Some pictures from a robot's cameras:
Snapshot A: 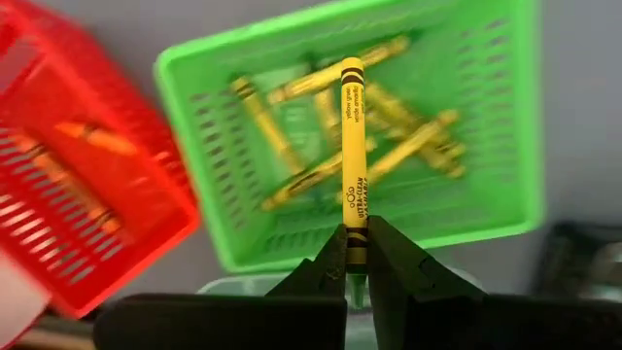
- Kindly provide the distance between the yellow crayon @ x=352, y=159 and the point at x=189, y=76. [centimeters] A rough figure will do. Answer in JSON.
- {"result_cm": 9}
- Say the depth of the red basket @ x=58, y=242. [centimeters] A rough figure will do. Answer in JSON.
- {"result_cm": 20}
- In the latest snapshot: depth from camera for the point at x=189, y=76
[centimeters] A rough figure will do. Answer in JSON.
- {"result_cm": 15}
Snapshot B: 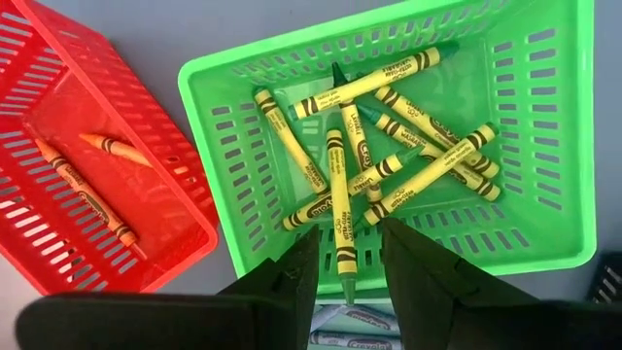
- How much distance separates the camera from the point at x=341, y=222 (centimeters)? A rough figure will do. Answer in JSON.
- {"result_cm": 15}
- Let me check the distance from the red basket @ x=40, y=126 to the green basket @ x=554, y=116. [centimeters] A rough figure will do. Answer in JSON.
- {"result_cm": 29}
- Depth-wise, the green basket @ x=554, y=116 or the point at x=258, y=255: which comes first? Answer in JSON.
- {"result": "green basket @ x=554, y=116"}
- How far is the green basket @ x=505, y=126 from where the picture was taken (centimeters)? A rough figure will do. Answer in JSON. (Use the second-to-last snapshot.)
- {"result_cm": 14}
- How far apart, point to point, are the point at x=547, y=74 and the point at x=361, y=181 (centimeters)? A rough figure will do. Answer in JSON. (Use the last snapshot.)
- {"result_cm": 9}
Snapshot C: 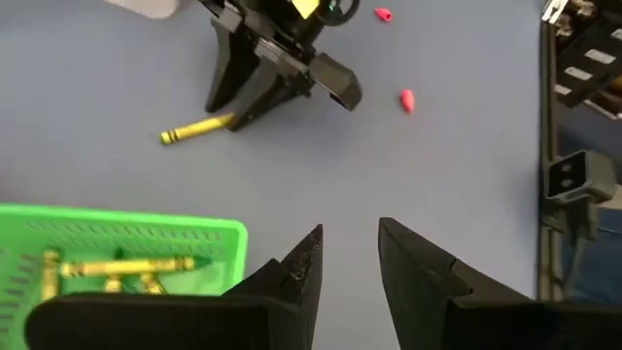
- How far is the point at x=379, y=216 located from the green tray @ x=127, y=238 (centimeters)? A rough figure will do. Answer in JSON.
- {"result_cm": 19}
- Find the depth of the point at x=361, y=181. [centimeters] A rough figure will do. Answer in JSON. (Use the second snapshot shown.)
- {"result_cm": 17}
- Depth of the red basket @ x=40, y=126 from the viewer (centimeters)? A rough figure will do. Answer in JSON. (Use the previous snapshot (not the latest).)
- {"result_cm": 21}
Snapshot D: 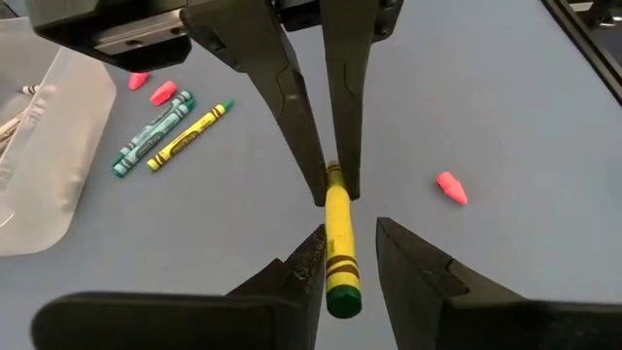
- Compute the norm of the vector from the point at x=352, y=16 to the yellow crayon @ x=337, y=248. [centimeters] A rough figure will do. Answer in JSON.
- {"result_cm": 7}
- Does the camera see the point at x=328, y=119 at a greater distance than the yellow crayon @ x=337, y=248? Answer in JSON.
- {"result": true}
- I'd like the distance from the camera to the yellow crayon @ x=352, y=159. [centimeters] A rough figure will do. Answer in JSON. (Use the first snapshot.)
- {"result_cm": 11}
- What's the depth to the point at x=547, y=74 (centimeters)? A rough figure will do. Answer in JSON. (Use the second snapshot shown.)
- {"result_cm": 12}
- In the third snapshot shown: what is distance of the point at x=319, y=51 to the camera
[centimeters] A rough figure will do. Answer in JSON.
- {"result_cm": 35}
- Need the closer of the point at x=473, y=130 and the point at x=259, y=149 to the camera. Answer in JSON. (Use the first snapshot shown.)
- {"result": "point at x=473, y=130"}
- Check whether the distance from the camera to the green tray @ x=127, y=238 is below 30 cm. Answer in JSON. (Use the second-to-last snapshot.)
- {"result": true}
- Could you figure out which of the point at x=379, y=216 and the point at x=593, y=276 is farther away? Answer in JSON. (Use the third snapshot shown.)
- {"result": "point at x=593, y=276"}
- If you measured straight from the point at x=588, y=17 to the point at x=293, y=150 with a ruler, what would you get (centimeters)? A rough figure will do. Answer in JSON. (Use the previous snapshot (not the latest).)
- {"result_cm": 60}
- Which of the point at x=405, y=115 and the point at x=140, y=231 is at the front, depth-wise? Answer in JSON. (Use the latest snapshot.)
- {"result": "point at x=140, y=231"}
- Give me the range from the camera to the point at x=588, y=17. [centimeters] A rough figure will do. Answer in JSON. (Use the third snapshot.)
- {"result_cm": 53}
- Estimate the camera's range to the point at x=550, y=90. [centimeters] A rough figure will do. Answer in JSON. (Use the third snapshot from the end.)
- {"result_cm": 12}
